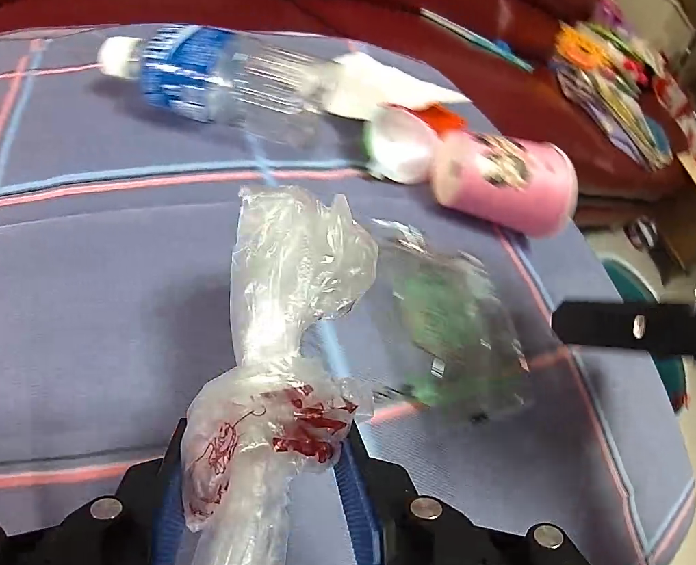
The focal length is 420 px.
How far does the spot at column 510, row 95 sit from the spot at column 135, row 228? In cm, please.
82.4
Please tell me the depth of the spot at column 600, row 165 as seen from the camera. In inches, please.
36.0
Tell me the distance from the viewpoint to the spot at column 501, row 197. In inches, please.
10.3
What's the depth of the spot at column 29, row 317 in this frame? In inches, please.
5.6
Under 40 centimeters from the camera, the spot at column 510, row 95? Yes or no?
no
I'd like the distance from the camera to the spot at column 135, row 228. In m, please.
0.189
